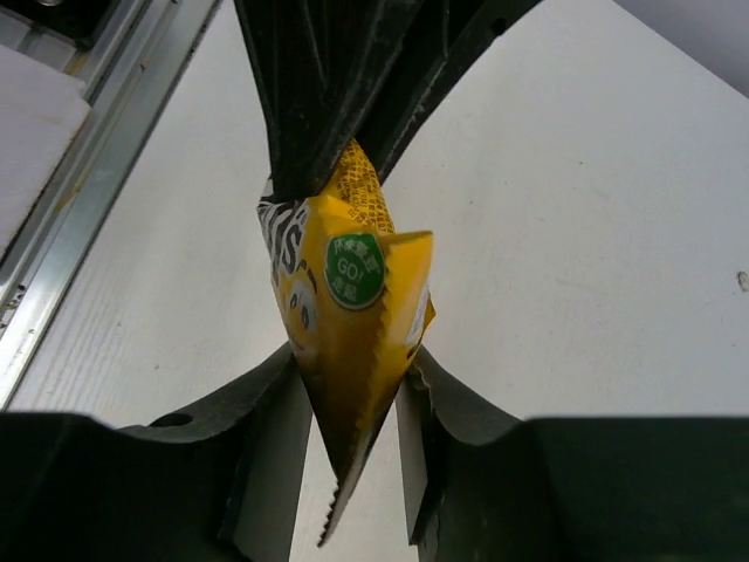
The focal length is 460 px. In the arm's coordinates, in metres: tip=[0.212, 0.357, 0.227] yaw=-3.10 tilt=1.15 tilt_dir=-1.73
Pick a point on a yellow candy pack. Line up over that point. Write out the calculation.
Yellow candy pack: pixel (349, 278)
Going straight down, the gripper lands at: (355, 338)
Error right in the picture ≈ -0.021 m
Error up in the picture ≈ 0.007 m
Picture right, in the arm's axes = (cos(yaw), sin(yaw)) = (cos(-3.10), sin(-3.10)) = (-0.999, -0.042)
Picture up, in the arm's axes = (-sin(yaw), cos(yaw)) = (0.042, -0.999)
Move = error right · picture right + error up · picture up = -0.021 · (-0.999, -0.042) + 0.007 · (0.042, -0.999) = (0.021, -0.006) m
Goal = tip + move = (0.212, 0.357) + (0.021, -0.006) = (0.233, 0.351) m
Distance to move = √(0.021² + (-0.006)²) = 0.022 m
Lined up already (within 0.02 m)? 0.022 ≥ 0.02, so no
